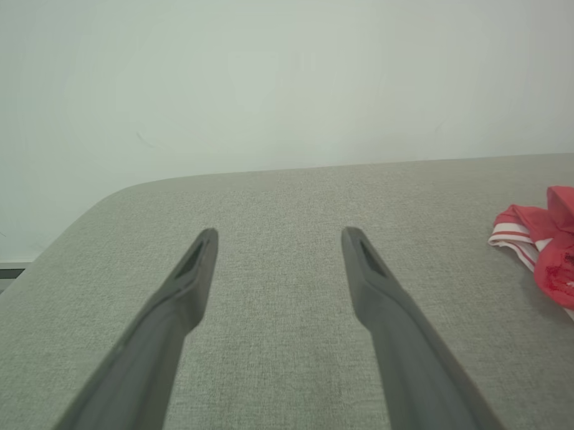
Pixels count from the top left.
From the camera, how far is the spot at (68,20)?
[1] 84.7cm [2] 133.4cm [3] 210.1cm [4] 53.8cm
[4]

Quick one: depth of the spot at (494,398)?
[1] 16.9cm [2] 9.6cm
[1]

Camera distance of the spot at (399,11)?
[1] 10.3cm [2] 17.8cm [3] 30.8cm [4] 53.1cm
[4]

